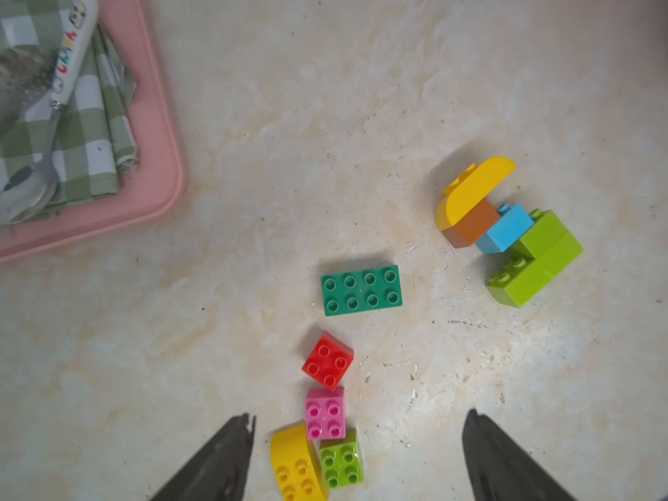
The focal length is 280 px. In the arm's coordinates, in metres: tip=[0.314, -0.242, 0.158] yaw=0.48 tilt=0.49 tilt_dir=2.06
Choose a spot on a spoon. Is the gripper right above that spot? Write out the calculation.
Spoon: pixel (30, 186)
Spot straight below the gripper: (352, 331)
Offset right in the picture ≈ -0.251 m
Offset up in the picture ≈ 0.111 m
Picture right, in the arm's axes = (cos(yaw), sin(yaw)) = (cos(0.48), sin(0.48)) = (0.887, 0.462)
Picture up, in the arm's axes = (-sin(yaw), cos(yaw)) = (-0.462, 0.887)
Move = offset right × picture right + offset up × picture up = -0.251 × (0.887, 0.462) + 0.111 × (-0.462, 0.887) = (-0.274, -0.018) m
Goal = tip + move = (0.314, -0.242) + (-0.274, -0.018) = (0.040, -0.260) m
Distance to move = √((-0.274)² + (-0.018)²) = 0.275 m
Lined up (within 0.02 m)? 0.275 ≥ 0.02, so no
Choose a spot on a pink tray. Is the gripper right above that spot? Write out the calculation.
Pink tray: pixel (153, 188)
Spot straight below the gripper: (352, 331)
Offset right in the picture ≈ -0.168 m
Offset up in the picture ≈ 0.115 m
Picture right, in the arm's axes = (cos(yaw), sin(yaw)) = (cos(0.48), sin(0.48)) = (0.887, 0.462)
Picture up, in the arm's axes = (-sin(yaw), cos(yaw)) = (-0.462, 0.887)
Move = offset right × picture right + offset up × picture up = -0.168 × (0.887, 0.462) + 0.115 × (-0.462, 0.887) = (-0.202, 0.024) m
Goal = tip + move = (0.314, -0.242) + (-0.202, 0.024) = (0.112, -0.218) m
Distance to move = √((-0.202)² + 0.024²) = 0.203 m
Lined up (within 0.02 m)? 0.203 ≥ 0.02, so no
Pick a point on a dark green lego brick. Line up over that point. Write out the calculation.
Dark green lego brick: pixel (367, 289)
Spot straight below the gripper: (352, 331)
Offset right in the picture ≈ 0.012 m
Offset up in the picture ≈ 0.034 m
Picture right, in the arm's axes = (cos(yaw), sin(yaw)) = (cos(0.48), sin(0.48)) = (0.887, 0.462)
Picture up, in the arm's axes = (-sin(yaw), cos(yaw)) = (-0.462, 0.887)
Move = offset right × picture right + offset up × picture up = 0.012 × (0.887, 0.462) + 0.034 × (-0.462, 0.887) = (-0.005, 0.036) m
Goal = tip + move = (0.314, -0.242) + (-0.005, 0.036) = (0.309, -0.206) m
Distance to move = √((-0.005)² + 0.036²) = 0.036 m
Lined up before moving (within 0.02 m)? 0.036 ≥ 0.02, so no
